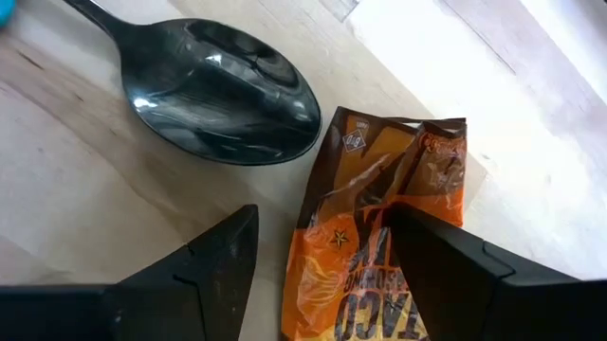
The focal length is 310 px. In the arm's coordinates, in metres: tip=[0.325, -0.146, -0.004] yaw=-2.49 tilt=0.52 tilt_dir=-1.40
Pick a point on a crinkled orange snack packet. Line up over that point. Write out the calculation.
Crinkled orange snack packet: at (384, 227)
Where the gripper would land: (331, 221)
Gap right in the picture ≈ 0.016 m
Gap up in the picture ≈ -0.002 m
Picture right, in the arm's axes = (cos(yaw), sin(yaw)) = (cos(-2.49), sin(-2.49)) = (-0.795, -0.606)
Picture up, in the arm's axes = (-sin(yaw), cos(yaw)) = (0.606, -0.795)
Move = gap right · picture right + gap up · picture up = 0.016 · (-0.795, -0.606) + (-0.002) · (0.606, -0.795) = (-0.014, -0.008) m
Target = tip + move = (0.325, -0.146) + (-0.014, -0.008) = (0.311, -0.154) m
Distance to move = √((-0.014)² + (-0.008)²) = 0.016 m
Already lined up (within 0.02 m)? 0.016 < 0.02, so yes
